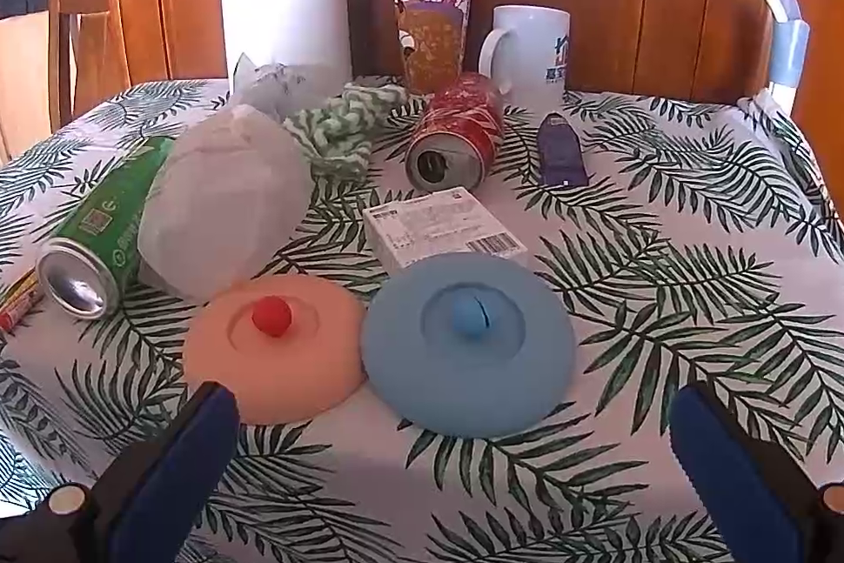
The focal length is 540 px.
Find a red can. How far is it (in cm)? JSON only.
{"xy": [456, 130], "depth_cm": 34.8}
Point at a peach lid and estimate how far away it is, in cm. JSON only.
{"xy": [274, 349], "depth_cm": 23.4}
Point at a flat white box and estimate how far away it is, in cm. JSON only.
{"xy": [443, 227], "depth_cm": 30.6}
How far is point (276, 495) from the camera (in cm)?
23.5
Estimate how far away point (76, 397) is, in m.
0.23
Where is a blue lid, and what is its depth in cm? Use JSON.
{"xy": [468, 343], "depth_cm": 22.8}
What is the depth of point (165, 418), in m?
0.21
